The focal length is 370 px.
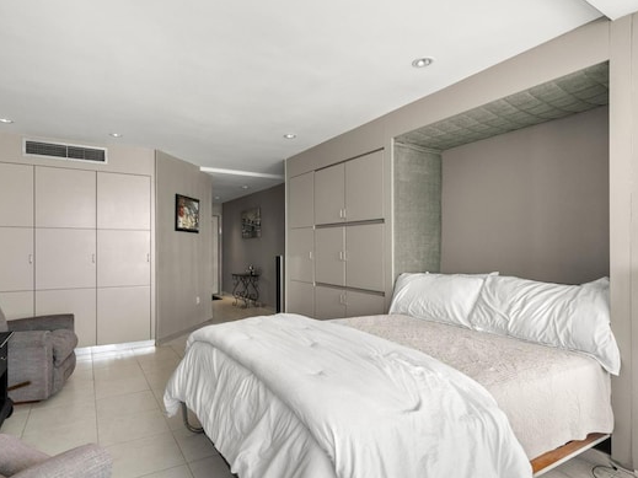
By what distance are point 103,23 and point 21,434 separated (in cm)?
271

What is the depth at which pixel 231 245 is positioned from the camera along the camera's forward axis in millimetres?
9321

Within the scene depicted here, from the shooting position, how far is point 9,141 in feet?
13.2

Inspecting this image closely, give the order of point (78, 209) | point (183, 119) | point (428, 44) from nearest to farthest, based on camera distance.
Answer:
1. point (428, 44)
2. point (183, 119)
3. point (78, 209)

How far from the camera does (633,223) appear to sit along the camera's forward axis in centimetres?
212

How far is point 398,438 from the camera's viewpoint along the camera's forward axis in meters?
1.25

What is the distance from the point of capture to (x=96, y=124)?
379 centimetres

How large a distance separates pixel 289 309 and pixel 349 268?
1465 mm

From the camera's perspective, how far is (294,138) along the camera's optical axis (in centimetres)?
439

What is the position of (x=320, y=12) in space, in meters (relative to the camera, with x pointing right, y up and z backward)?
(0.00, 1.24, -2.07)

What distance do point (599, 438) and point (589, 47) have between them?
223 centimetres

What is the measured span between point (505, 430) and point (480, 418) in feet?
0.41

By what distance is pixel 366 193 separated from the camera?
3.88 m

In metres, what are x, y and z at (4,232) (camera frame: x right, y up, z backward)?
(-3.52, 0.07, -3.98)

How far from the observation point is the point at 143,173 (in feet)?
15.6

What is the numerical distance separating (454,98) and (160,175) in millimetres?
3704

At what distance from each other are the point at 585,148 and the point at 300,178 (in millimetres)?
3052

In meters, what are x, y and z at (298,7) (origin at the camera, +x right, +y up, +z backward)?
(-0.12, 1.24, -2.02)

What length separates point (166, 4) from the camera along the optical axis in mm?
1949

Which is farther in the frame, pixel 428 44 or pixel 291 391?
pixel 428 44

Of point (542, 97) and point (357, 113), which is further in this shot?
point (357, 113)

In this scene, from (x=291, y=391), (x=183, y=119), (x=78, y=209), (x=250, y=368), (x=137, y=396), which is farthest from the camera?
(x=78, y=209)

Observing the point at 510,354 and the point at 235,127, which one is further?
the point at 235,127
